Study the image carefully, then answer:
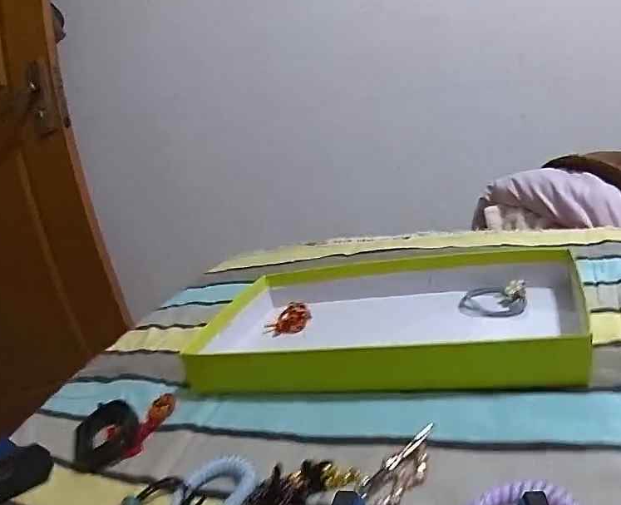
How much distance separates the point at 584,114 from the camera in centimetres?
142.1

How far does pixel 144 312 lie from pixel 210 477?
1.355 m

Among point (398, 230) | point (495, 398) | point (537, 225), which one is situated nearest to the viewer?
point (495, 398)

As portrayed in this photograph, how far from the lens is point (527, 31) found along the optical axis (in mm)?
1351

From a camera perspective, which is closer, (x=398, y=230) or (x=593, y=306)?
(x=593, y=306)

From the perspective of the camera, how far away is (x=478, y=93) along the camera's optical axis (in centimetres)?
140.1

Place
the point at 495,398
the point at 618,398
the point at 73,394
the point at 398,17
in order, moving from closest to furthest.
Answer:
1. the point at 618,398
2. the point at 495,398
3. the point at 73,394
4. the point at 398,17

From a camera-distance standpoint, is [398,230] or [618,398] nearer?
[618,398]

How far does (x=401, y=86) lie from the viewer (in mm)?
1391

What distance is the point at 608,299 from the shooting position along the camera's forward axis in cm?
34.0

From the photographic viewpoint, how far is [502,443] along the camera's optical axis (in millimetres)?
230

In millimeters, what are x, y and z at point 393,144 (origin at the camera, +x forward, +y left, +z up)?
(1434, -223, 313)

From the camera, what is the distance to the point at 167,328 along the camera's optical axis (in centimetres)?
51.5

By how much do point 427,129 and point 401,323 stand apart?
1.150 m

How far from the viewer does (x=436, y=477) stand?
221 mm

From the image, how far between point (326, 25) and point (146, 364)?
3.831 ft

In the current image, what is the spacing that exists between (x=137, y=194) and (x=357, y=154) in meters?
0.640

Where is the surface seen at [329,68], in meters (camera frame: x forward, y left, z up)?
(1.373, -0.030, 0.516)

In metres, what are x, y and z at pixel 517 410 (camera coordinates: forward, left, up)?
(0.250, -0.111, -0.084)

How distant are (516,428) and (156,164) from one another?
1.358 meters

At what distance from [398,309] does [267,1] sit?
1.197m

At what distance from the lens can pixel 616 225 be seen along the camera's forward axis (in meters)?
0.571

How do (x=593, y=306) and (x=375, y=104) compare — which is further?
(x=375, y=104)
